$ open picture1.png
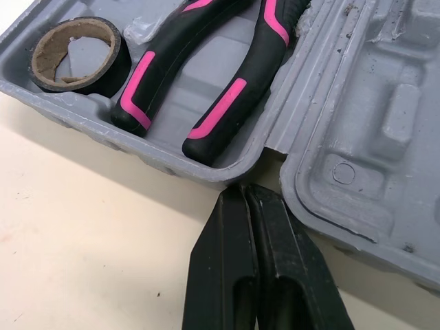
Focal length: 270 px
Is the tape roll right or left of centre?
Left
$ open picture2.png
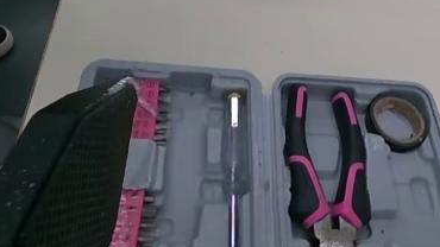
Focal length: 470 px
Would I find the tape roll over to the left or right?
Right
